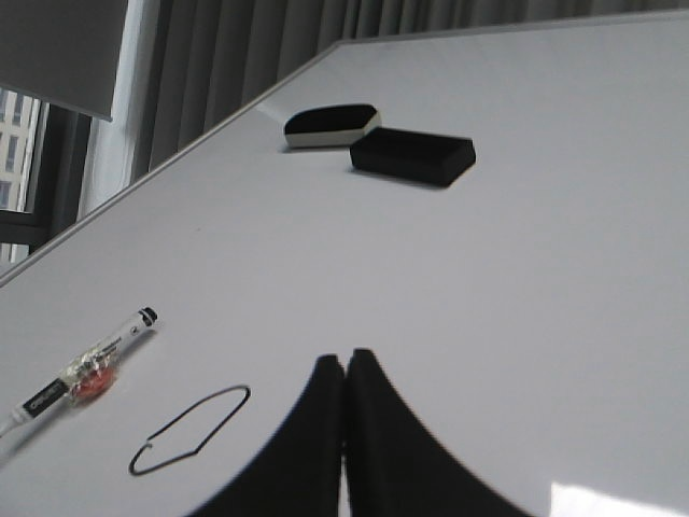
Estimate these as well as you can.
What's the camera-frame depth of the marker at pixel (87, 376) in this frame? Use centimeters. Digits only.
38.7
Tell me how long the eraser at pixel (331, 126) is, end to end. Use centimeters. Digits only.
12.2
